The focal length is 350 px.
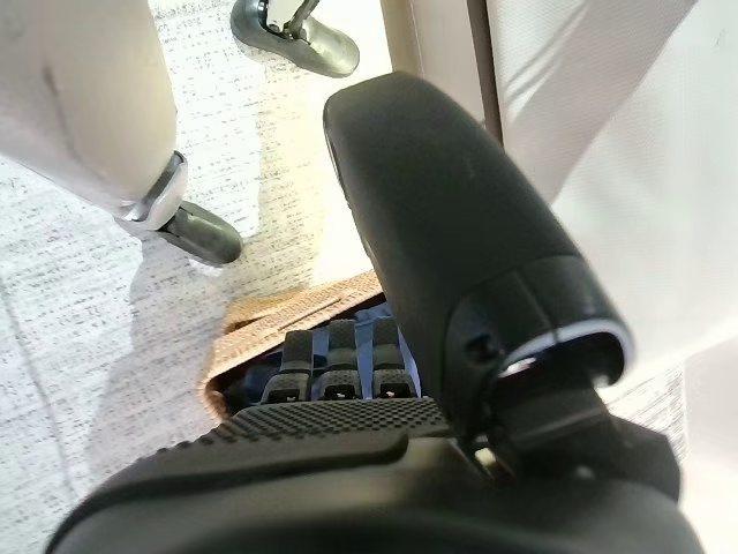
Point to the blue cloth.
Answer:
[371,312]

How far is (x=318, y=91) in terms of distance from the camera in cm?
67.7

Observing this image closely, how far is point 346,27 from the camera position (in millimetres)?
644

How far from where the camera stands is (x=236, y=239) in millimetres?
673

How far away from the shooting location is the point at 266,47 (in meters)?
0.615

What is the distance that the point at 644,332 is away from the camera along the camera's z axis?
398 millimetres

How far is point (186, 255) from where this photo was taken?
0.654 meters

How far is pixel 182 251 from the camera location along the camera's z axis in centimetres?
65.1
